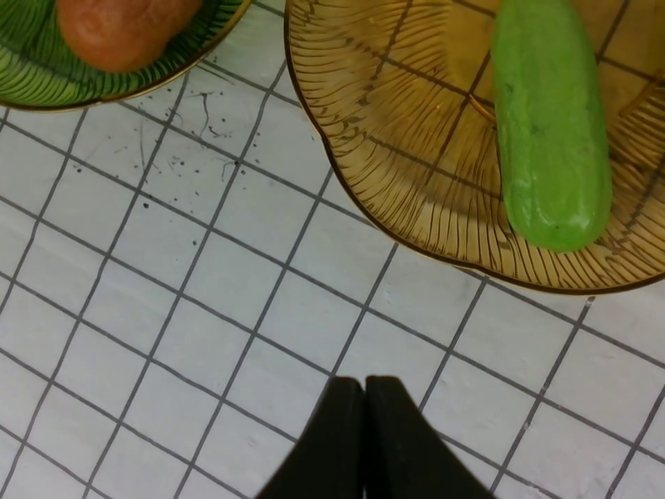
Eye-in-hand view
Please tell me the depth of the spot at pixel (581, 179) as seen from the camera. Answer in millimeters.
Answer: 265 mm.
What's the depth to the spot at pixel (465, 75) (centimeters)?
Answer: 32.0 cm.
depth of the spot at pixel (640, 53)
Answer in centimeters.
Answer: 30.3 cm.
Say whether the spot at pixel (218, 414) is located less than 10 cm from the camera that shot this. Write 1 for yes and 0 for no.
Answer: 0
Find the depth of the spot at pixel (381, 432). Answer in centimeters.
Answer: 9.2 cm.
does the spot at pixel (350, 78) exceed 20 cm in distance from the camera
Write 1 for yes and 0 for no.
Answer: 1
